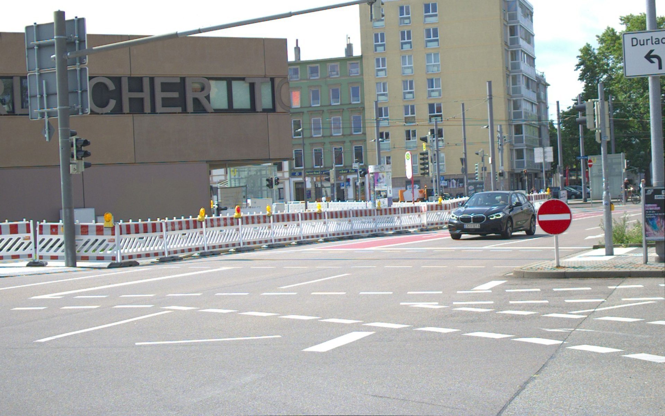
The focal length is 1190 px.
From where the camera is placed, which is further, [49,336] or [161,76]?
[161,76]

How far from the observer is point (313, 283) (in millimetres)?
19268

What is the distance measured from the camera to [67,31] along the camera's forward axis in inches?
1138

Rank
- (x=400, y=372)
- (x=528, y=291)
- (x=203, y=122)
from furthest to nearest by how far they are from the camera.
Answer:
1. (x=203, y=122)
2. (x=528, y=291)
3. (x=400, y=372)

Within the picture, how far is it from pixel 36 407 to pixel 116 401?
1.95ft

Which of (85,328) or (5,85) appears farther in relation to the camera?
(5,85)

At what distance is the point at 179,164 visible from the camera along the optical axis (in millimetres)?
44010

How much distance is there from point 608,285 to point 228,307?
228 inches

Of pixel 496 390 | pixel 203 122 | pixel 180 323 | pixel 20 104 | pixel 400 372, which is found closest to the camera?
pixel 496 390

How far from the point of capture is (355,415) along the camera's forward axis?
7905mm

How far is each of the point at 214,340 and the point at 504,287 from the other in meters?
6.85

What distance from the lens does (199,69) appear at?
44.4 m

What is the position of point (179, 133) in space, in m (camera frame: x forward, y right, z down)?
(44.01, -5.58, -2.56)

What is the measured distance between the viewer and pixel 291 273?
21965 millimetres

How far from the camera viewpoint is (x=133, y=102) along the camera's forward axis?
141ft

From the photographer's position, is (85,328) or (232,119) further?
(232,119)

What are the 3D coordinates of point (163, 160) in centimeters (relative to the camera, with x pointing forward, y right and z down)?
(4363, -613, -158)

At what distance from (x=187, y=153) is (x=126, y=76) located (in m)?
3.58

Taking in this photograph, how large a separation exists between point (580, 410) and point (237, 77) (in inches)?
1506

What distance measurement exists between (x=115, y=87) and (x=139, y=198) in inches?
162

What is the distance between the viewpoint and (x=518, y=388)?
8.96 meters

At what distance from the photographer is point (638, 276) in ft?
59.8

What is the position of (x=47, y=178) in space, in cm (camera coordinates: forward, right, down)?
(4153, -990, -90)
